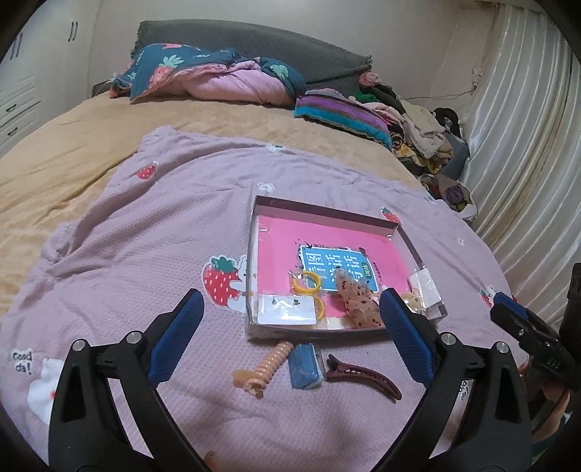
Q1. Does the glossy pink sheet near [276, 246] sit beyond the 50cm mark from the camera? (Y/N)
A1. N

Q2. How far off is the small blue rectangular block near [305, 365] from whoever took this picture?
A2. roughly 18.8cm

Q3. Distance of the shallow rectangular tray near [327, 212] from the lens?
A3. roughly 40.4cm

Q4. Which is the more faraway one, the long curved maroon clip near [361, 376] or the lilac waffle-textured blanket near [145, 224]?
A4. the lilac waffle-textured blanket

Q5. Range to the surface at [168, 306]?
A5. roughly 21.7cm

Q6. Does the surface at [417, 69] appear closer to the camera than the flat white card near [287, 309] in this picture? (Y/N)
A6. N

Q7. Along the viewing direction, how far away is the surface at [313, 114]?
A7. roughly 104.8cm

